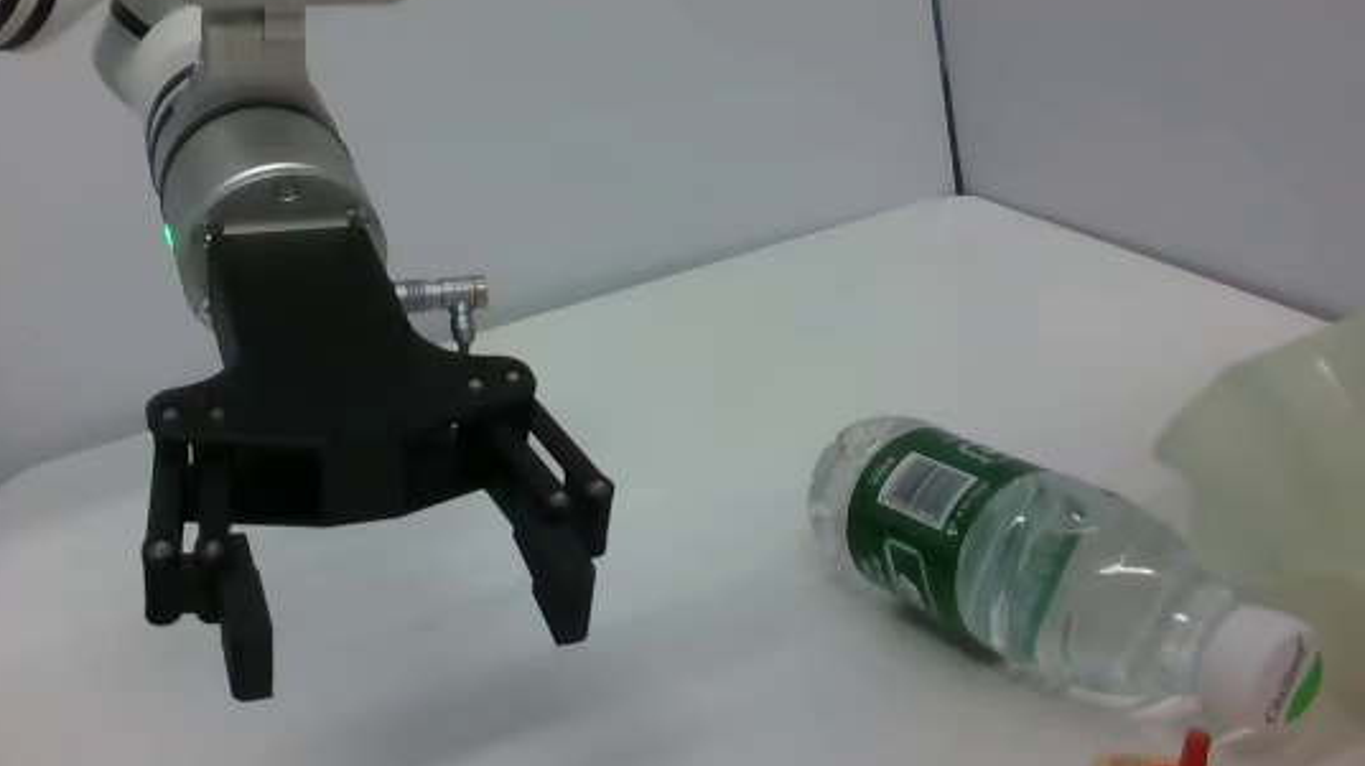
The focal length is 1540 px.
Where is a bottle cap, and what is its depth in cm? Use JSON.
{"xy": [1259, 662], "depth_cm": 40.9}
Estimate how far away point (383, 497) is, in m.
0.365
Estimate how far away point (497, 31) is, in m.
0.875
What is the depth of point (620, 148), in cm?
91.5
